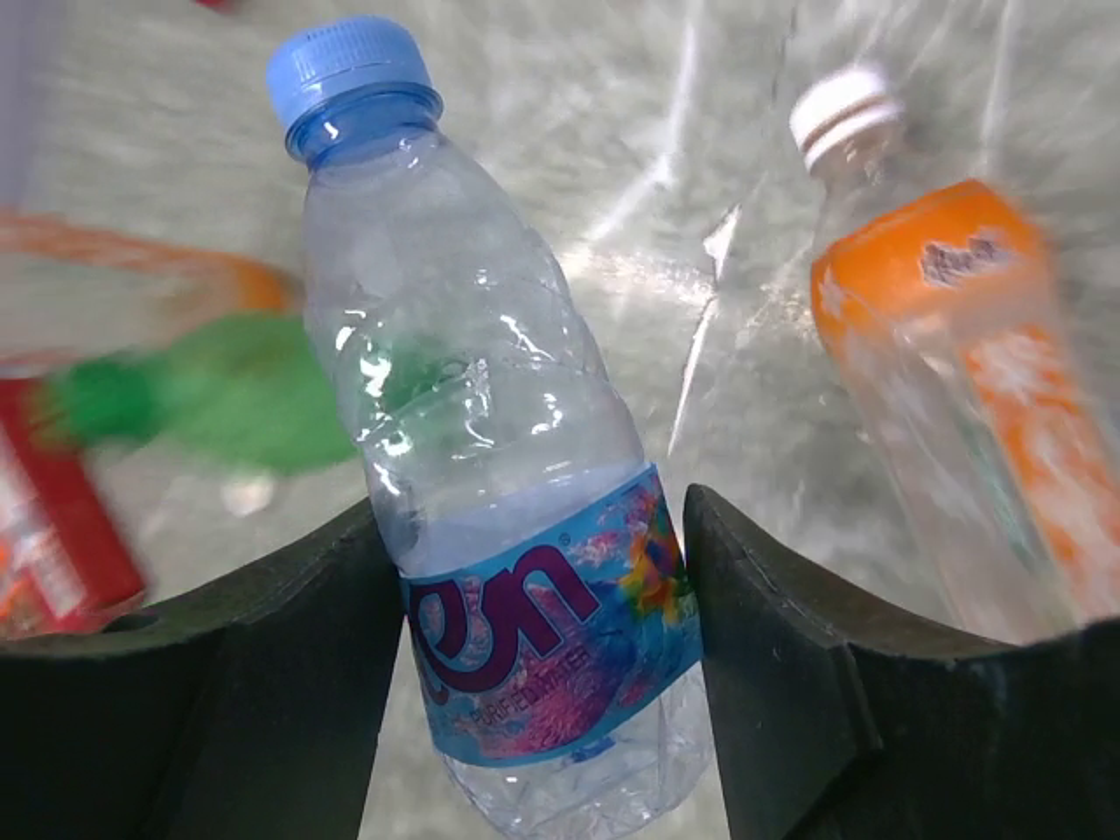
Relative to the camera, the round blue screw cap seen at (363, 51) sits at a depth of 126 millimeters.
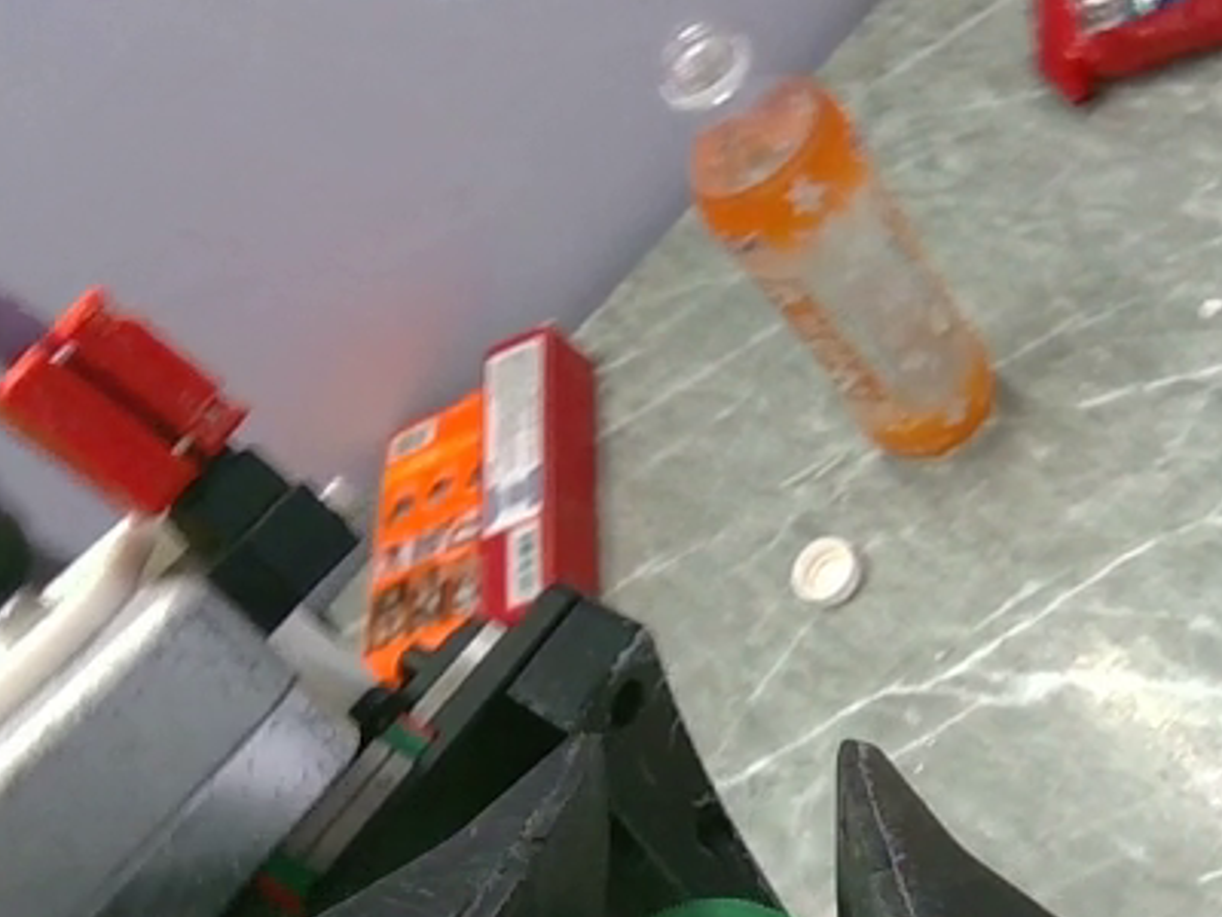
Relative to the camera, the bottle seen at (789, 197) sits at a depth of 420 millimeters.
